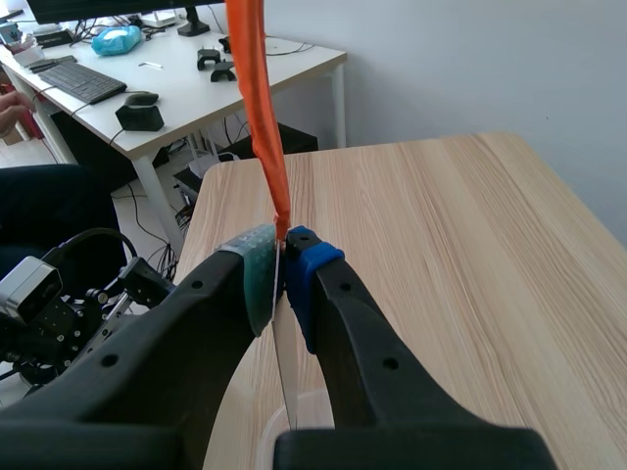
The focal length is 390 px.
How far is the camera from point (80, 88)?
45.28 inches

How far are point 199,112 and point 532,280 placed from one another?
815 millimetres

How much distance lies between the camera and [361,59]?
1.150 metres

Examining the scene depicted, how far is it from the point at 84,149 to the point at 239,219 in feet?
5.885

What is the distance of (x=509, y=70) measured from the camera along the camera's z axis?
862 millimetres

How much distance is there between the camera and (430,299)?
1.519 ft

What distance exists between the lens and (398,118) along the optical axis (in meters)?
1.168

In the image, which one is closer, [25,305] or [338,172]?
[25,305]

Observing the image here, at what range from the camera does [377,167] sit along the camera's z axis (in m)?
0.682

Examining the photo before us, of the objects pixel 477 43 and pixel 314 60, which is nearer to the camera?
pixel 477 43

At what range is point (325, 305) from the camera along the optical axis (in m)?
0.089

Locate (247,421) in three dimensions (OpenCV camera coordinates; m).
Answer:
(-0.071, 0.187, 0.377)

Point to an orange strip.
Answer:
[260,109]

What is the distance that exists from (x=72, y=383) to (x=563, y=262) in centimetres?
54.8

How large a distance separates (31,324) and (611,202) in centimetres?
105.2

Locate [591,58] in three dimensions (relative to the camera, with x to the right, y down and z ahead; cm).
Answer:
(53.1, -34.2, 73.8)

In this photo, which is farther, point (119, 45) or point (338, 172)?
point (119, 45)

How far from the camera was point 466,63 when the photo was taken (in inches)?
36.38
